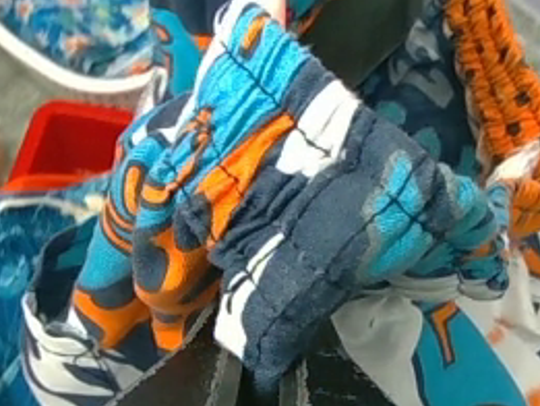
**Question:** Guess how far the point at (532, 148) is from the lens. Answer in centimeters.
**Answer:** around 23.2 cm

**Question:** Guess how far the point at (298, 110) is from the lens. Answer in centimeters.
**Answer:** around 10.5 cm

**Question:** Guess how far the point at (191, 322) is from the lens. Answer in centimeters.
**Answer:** around 13.2 cm

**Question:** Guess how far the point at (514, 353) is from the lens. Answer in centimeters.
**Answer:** around 20.6 cm

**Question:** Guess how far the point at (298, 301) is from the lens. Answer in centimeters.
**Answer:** around 10.0 cm

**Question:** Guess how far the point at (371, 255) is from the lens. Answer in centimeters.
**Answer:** around 9.8 cm

